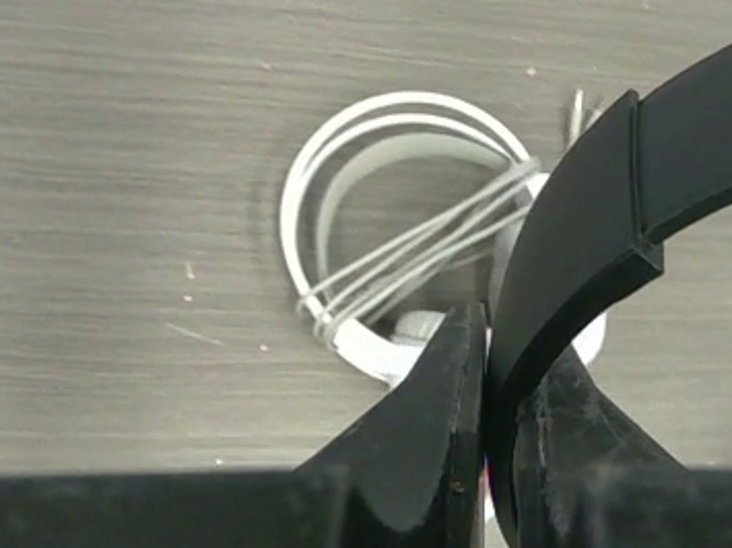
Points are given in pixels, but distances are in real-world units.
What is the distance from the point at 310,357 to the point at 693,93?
510mm

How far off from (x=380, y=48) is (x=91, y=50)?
0.610 ft

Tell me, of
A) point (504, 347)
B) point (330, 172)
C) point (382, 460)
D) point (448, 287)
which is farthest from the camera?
point (448, 287)

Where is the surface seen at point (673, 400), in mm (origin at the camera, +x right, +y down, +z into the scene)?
(217, 90, 610)

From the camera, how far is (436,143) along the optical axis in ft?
1.889

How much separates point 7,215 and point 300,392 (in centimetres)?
20.7

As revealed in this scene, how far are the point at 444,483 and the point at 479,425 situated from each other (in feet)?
0.067

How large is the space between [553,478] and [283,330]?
20.33 inches

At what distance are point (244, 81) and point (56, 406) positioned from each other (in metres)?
0.233

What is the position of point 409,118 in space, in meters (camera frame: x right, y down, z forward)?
(0.029, -0.100, 0.572)

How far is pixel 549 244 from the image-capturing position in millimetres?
99

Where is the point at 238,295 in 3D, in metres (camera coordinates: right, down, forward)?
(-0.078, 0.013, 0.588)

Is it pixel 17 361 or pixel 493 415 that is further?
pixel 17 361

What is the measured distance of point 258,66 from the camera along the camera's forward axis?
60.9 cm

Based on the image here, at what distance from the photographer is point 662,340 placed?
0.615 m

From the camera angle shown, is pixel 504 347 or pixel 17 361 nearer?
pixel 504 347

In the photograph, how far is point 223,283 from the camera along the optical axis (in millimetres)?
588

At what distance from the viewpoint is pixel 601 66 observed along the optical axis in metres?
0.638

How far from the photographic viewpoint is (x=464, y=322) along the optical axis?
0.432 feet

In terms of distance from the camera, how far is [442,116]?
0.585 meters

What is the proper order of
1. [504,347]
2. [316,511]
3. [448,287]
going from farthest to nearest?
[448,287]
[504,347]
[316,511]

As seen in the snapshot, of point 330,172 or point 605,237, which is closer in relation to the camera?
point 605,237

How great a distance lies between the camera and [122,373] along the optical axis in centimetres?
57.4
